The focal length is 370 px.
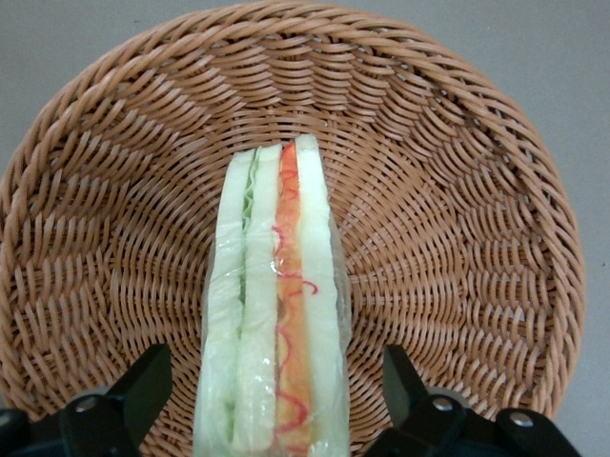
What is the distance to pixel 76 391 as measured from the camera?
0.20 meters

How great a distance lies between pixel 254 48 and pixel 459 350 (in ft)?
0.67

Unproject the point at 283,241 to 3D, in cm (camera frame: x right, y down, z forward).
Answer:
(-1.0, 0.3, 15.0)

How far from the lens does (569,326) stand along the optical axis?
0.591 ft

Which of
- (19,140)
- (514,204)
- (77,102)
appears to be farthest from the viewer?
(19,140)

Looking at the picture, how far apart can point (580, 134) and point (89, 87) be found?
0.891 feet

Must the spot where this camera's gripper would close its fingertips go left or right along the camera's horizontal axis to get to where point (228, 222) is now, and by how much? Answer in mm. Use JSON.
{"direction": "left", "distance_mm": 23}

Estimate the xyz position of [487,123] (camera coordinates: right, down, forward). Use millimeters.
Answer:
(80, -49, 164)

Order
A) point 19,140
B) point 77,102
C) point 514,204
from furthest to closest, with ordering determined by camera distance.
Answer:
point 19,140
point 514,204
point 77,102

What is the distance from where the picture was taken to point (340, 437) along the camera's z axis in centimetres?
11.5

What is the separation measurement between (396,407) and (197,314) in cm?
13.6

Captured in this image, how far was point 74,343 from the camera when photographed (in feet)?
0.68

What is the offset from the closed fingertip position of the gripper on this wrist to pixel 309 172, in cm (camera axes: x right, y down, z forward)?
(1.3, -8.1, 0.9)

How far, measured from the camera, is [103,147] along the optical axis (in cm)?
18.4

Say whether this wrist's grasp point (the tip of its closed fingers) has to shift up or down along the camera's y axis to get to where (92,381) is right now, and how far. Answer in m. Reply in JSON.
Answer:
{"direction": "down", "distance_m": 0.033}

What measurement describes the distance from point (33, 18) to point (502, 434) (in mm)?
290

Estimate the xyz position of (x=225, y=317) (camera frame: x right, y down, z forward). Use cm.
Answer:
(-3.0, 3.0, 13.4)

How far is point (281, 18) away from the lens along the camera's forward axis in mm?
160

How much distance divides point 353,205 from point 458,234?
6.5 cm

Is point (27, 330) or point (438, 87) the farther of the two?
point (27, 330)

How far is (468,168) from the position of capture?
7.55 inches

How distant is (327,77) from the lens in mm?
185

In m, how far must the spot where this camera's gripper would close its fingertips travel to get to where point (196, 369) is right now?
0.09

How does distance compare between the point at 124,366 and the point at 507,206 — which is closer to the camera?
the point at 507,206

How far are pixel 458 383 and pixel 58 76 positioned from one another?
0.972 feet

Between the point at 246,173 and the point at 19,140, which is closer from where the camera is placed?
the point at 246,173

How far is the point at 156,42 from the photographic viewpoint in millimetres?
161
